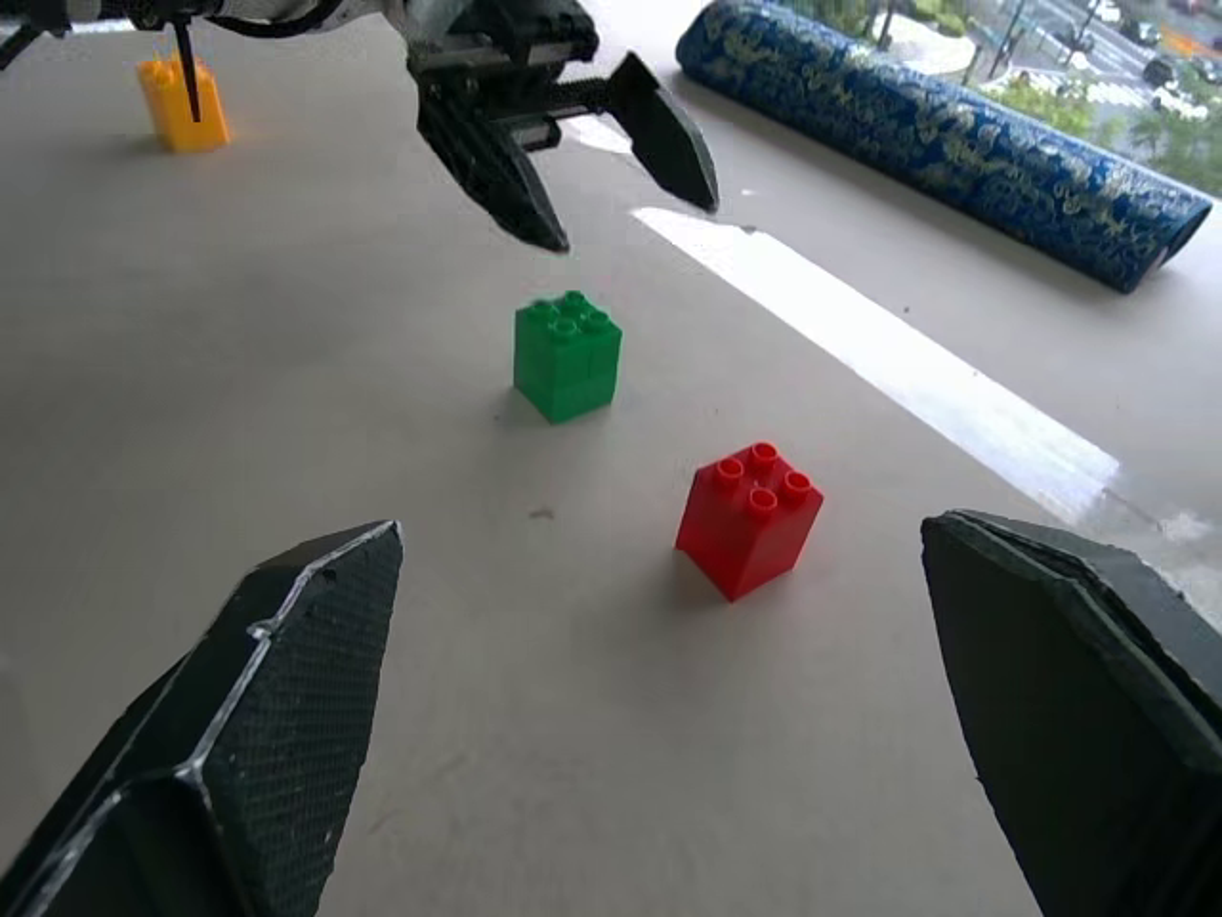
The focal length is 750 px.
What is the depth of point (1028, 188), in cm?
43.0
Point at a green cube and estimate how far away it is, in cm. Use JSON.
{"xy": [566, 342], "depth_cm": 27.1}
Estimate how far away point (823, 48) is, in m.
0.514
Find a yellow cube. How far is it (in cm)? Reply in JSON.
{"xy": [163, 85], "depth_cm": 39.2}
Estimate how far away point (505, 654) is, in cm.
22.2
